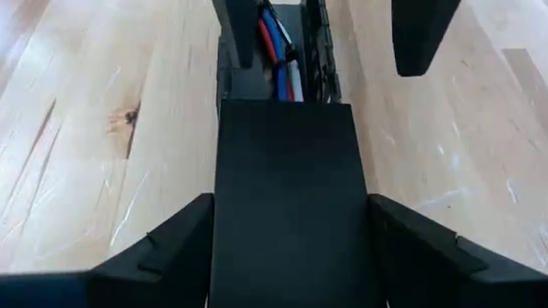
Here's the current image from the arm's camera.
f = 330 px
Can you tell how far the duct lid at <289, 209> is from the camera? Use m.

Its depth is about 0.099 m.

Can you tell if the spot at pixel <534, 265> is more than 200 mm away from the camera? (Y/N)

N

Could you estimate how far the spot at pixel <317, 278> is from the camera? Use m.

Roughly 0.088 m.

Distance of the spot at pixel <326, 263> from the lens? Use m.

Estimated at 0.091 m.

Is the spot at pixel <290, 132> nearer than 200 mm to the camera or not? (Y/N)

Y

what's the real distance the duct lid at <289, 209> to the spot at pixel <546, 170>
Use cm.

Somewhere around 14.3 cm.

